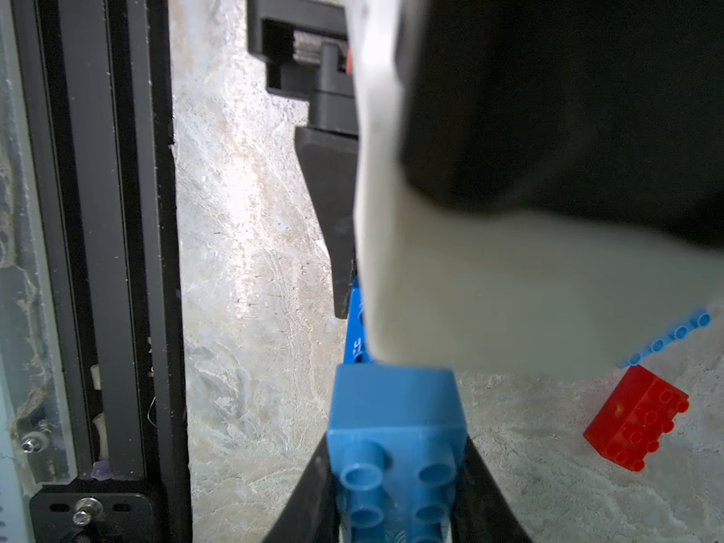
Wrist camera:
What's the distance between the red brick at (634, 418) and the light blue brick at (394, 413)? Write numbers in words.
Two hundred seventeen millimetres

Of the red brick at (634, 418) and the light blue brick at (394, 413), which has the smaller depth?
The light blue brick

Camera distance of the spot at pixel (102, 497)? Write numbers in words.
Two hundred eleven millimetres

Which has the larger depth value, the spot at pixel (391, 443) or the spot at pixel (612, 484)?
The spot at pixel (612, 484)

